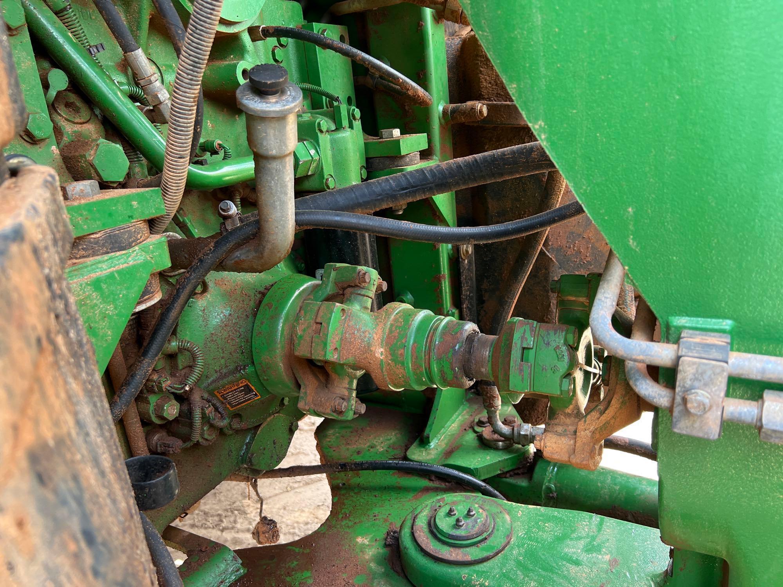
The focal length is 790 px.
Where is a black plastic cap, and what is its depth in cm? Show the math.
Location: (152, 480)
Endpoints: (141, 454), (163, 505)
Span in pixels = √((163 − 141)² + (505 − 454)²) = 56 px
Physical span ≈ 7.2 cm
Distance = focal length × physical span / span in pixels = 790 × 7.2 / 56 = 101.6 cm
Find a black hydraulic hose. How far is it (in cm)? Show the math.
Location: (434, 230)
Endpoints: (296, 223), (580, 213)
Span in pixels = √((580 − 296)² + (223 − 213)²) = 284 px
Physical span ≈ 45.5 cm
Distance = focal length × physical span / span in pixels = 790 × 45.5 / 284 = 126.6 cm
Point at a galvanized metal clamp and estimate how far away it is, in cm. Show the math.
Location: (700, 383)
Endpoints: (696, 436), (704, 332)
Span in pixels = √((704 − 696)² + (436 − 332)²) = 104 px
Physical span ≈ 11.2 cm
Distance = focal length × physical span / span in pixels = 790 × 11.2 / 104 = 85.1 cm
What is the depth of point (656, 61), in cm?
82.3
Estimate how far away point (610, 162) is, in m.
0.867
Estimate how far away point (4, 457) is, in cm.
59.5
